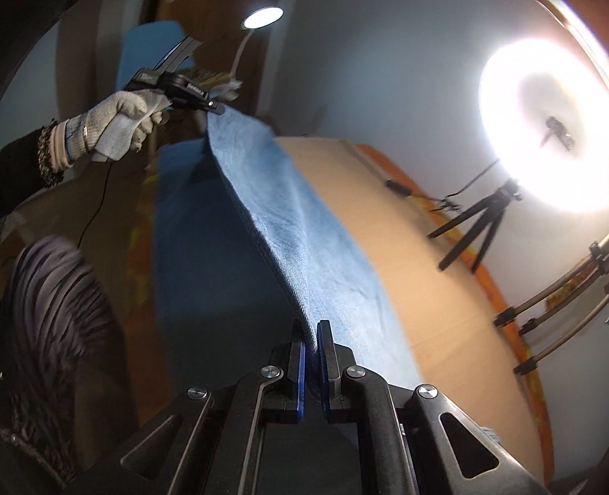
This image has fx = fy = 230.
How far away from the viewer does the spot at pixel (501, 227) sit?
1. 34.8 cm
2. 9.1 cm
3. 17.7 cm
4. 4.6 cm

1

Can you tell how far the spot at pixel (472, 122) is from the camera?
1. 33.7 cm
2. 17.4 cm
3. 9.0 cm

1

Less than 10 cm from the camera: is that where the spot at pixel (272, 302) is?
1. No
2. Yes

1

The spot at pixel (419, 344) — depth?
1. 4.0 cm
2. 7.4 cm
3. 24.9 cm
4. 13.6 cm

3

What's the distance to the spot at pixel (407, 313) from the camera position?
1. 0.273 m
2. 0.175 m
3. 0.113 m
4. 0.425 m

1

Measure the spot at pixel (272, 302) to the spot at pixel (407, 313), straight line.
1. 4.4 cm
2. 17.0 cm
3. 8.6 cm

2

